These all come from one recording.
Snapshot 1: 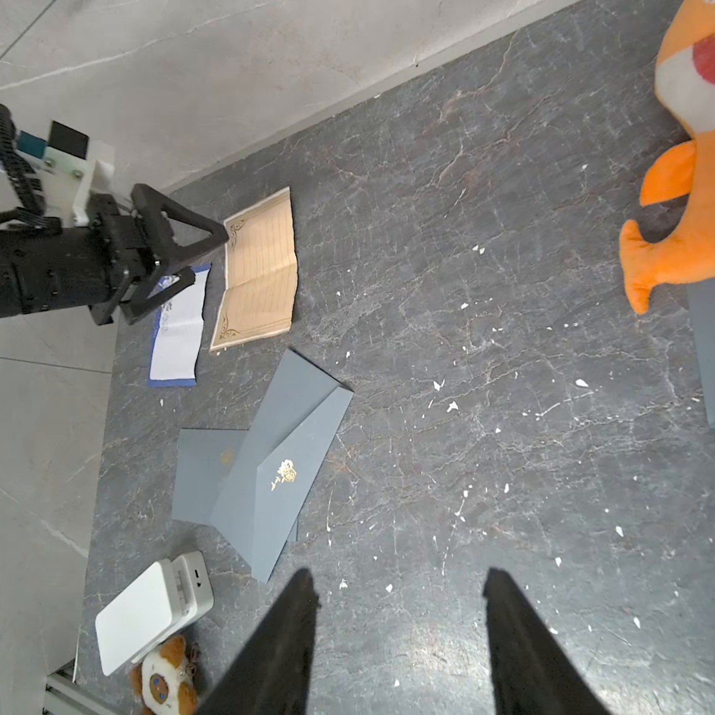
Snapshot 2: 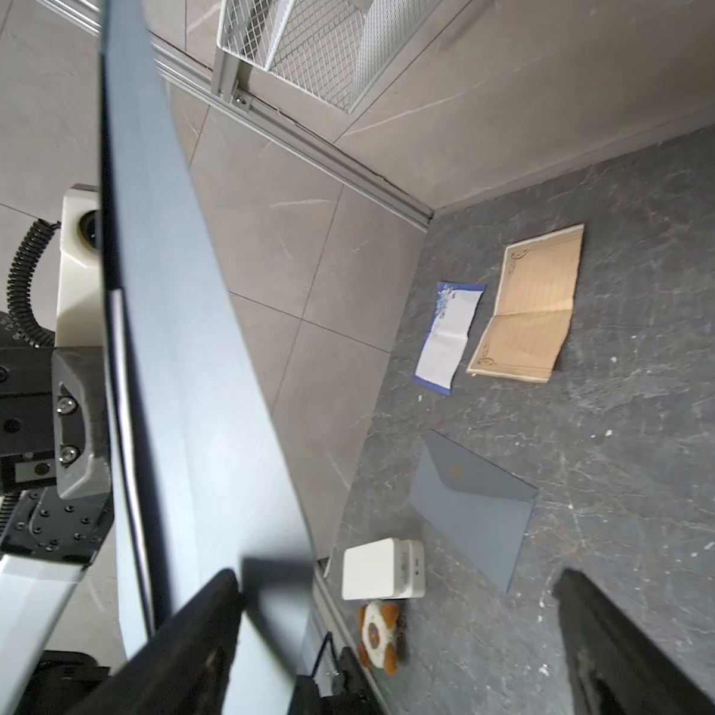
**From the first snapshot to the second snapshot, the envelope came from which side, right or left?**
left

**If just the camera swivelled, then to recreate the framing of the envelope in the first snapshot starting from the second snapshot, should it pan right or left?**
right

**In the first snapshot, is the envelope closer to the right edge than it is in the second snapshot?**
no

